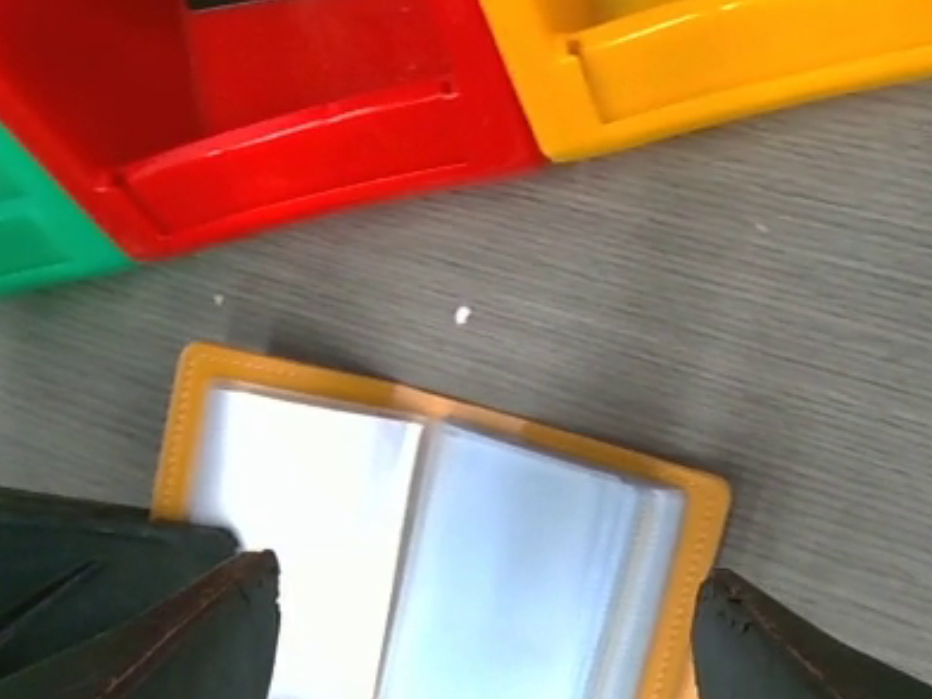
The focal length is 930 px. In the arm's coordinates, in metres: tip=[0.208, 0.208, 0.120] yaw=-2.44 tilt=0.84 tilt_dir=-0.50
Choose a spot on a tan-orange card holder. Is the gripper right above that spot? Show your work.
Tan-orange card holder: pixel (205, 364)
Where the gripper would land: (618, 510)
Gap right in the picture ≈ -0.106 m
Gap up in the picture ≈ 0.034 m
Picture right, in the arm's axes = (cos(yaw), sin(yaw)) = (cos(-2.44), sin(-2.44)) = (-0.764, -0.645)
Picture up, in the arm's axes = (-sin(yaw), cos(yaw)) = (0.645, -0.764)
Move = gap right * picture right + gap up * picture up = -0.106 * (-0.764, -0.645) + 0.034 * (0.645, -0.764) = (0.103, 0.042) m
Goal = tip + move = (0.208, 0.208) + (0.103, 0.042) = (0.311, 0.250) m
Distance to move = sqrt(0.103^2 + 0.042^2) = 0.111 m
Lined up (within 0.02 m)? 0.111 >= 0.02, so no
